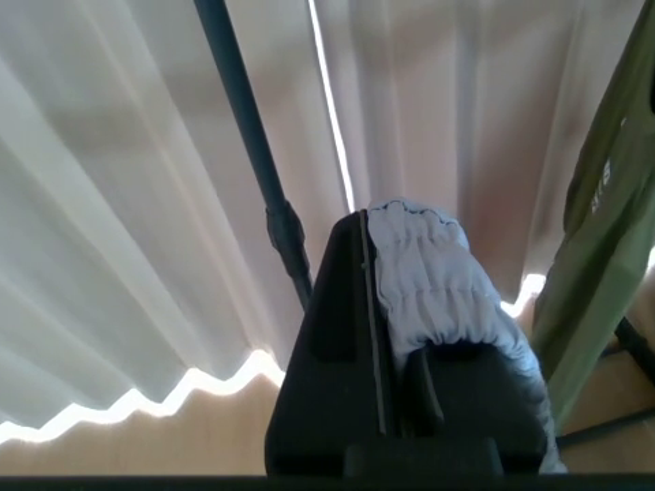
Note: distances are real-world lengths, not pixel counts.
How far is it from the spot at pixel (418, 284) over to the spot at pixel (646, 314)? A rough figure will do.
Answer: about 1.30m
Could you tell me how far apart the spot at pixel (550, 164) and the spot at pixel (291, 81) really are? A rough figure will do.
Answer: about 0.54m
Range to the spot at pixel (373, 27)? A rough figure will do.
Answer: about 0.61m
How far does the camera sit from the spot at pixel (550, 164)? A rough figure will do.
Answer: about 0.86m
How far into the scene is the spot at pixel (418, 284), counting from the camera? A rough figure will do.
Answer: about 0.11m
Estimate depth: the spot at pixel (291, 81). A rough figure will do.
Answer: about 0.64m
